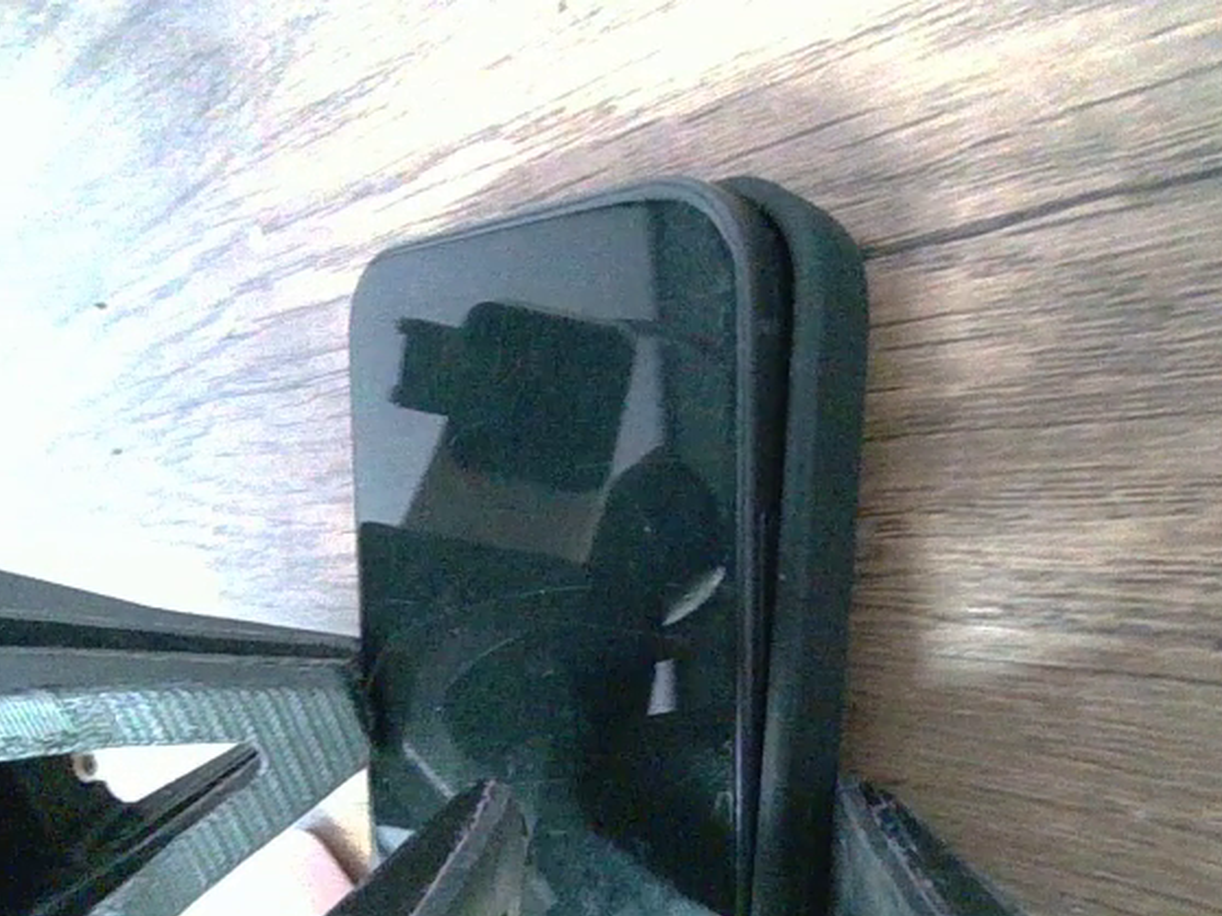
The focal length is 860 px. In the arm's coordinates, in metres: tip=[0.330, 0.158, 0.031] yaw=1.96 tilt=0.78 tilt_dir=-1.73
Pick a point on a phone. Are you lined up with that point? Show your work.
Phone: at (569, 370)
Where the gripper would land if it went straight down: (674, 832)
Gap right in the image ≈ -0.011 m
Gap up in the image ≈ 0.052 m
Image right, in the arm's axes = (cos(yaw), sin(yaw)) = (cos(1.96), sin(1.96)) = (-0.379, 0.925)
Image up, in the arm's axes = (-sin(yaw), cos(yaw)) = (-0.925, -0.379)
Move = gap right * image right + gap up * image up = -0.011 * (-0.379, 0.925) + 0.052 * (-0.925, -0.379) = (-0.044, -0.030) m
Goal = tip + move = (0.330, 0.158) + (-0.044, -0.030) = (0.286, 0.128) m
Length of the move = sqrt((-0.044)^2 + (-0.030)^2) = 0.053 m
Lined up (within 0.02 m)? 0.053 >= 0.02, so no
